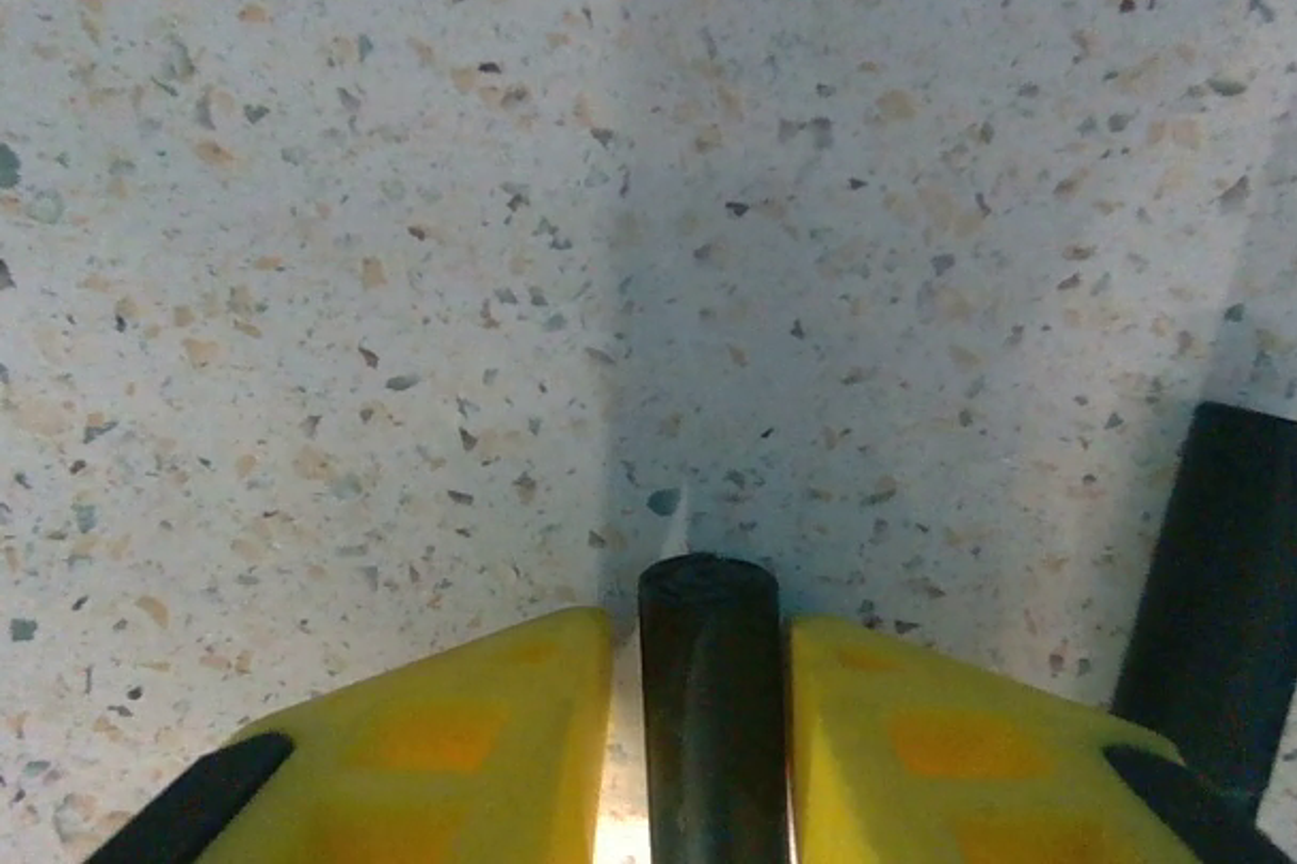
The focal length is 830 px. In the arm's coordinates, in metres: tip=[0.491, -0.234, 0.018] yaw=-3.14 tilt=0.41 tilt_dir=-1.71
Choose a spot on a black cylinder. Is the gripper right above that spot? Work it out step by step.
Black cylinder: at (713, 673)
Where the gripper would land: (693, 656)
Offset right in the picture ≈ 0.001 m
Offset up in the picture ≈ 0.002 m
Picture right, in the arm's axes = (cos(yaw), sin(yaw)) = (cos(-3.14), sin(-3.14)) = (-1.000, -0.002)
Picture up, in the arm's axes = (-sin(yaw), cos(yaw)) = (0.002, -1.000)
Move = offset right · picture right + offset up · picture up = 0.001 · (-1.000, -0.002) + 0.002 · (0.002, -1.000) = (-0.001, -0.002) m
Target = tip + move = (0.491, -0.234) + (-0.001, -0.002) = (0.490, -0.236) m
Length of the move = √((-0.001)² + (-0.002)²) = 0.002 m
Lined up (within 0.02 m)? 0.002 < 0.02, so yes
